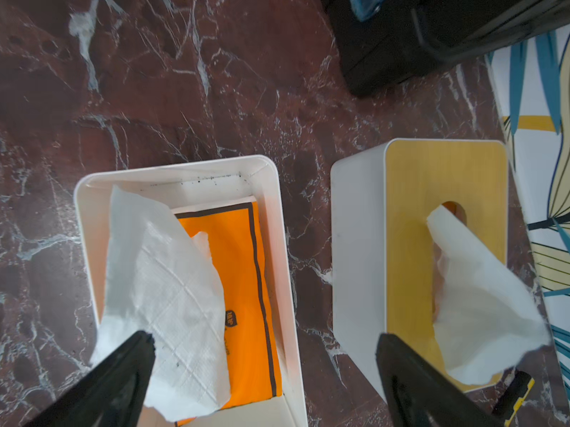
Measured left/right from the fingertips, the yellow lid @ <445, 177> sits 15 cm to the right.
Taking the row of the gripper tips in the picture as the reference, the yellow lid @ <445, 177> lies above it.
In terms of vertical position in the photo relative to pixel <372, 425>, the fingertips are further up.
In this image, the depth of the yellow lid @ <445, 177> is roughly 20 cm.
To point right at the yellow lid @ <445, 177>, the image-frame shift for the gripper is up.
